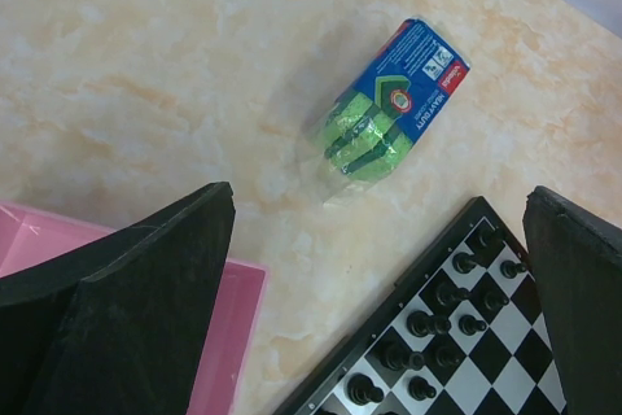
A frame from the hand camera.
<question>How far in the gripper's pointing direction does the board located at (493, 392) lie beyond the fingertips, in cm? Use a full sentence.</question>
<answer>The approach-axis offset between the TCP and the board is 2 cm.</answer>
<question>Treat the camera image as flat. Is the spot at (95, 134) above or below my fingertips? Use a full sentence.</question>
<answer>The spot at (95, 134) appears above the fingertips in the camera image.</answer>
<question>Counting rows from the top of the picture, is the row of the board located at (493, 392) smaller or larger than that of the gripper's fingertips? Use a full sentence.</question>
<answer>The row number is larger for the board located at (493, 392).</answer>
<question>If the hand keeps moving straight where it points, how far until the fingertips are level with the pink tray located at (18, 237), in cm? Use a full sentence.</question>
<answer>Only counting the approach direction, the pink tray is forward of the fingertip plane by 7 cm.</answer>
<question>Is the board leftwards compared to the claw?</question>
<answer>no</answer>
